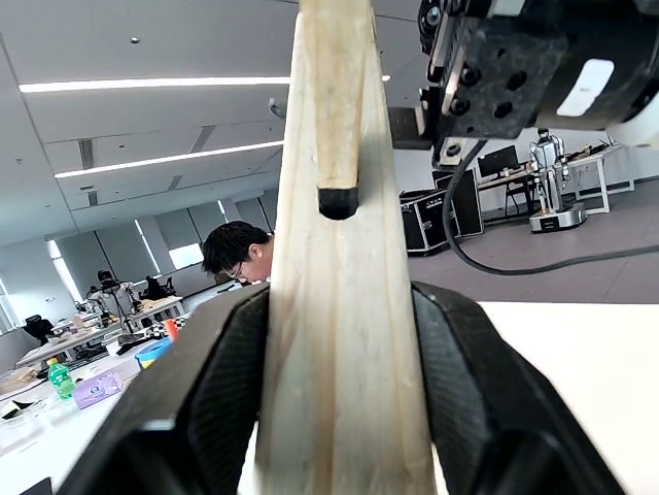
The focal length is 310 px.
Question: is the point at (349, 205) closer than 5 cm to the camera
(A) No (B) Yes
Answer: (A) No

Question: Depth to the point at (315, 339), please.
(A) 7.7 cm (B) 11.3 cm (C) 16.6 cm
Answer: (A) 7.7 cm

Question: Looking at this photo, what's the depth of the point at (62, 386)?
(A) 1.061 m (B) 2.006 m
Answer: (A) 1.061 m

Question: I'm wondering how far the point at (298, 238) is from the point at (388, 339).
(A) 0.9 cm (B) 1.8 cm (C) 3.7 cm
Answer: (C) 3.7 cm

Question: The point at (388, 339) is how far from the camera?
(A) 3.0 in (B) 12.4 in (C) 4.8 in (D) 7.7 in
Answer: (A) 3.0 in

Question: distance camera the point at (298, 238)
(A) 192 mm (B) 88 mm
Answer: (B) 88 mm

